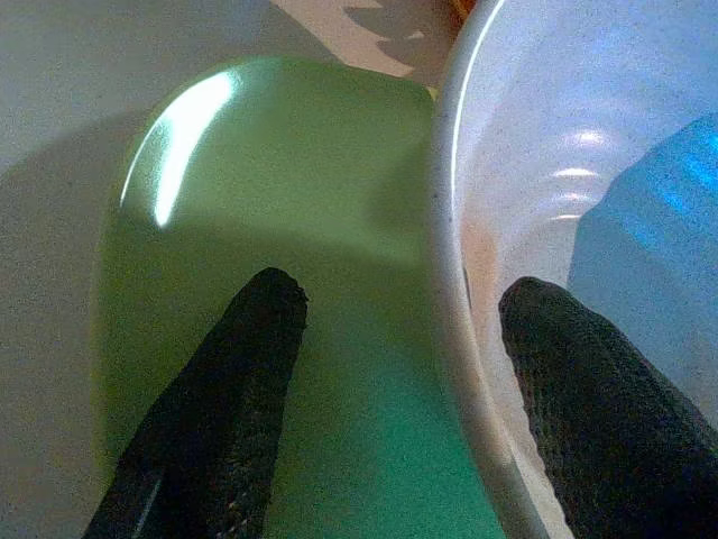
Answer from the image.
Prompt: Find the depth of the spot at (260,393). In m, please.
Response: 0.07 m

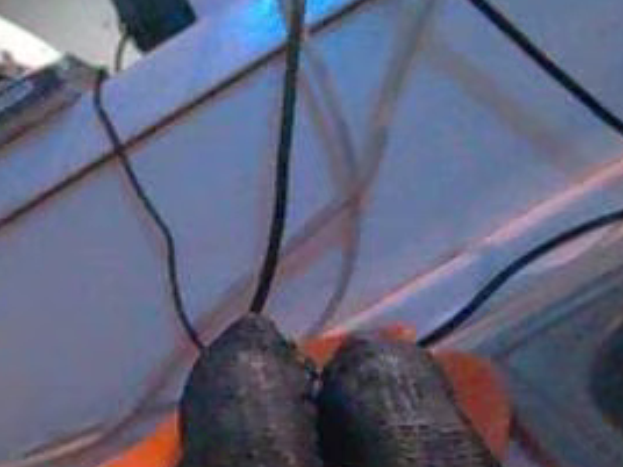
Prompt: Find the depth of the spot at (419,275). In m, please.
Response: 0.58 m

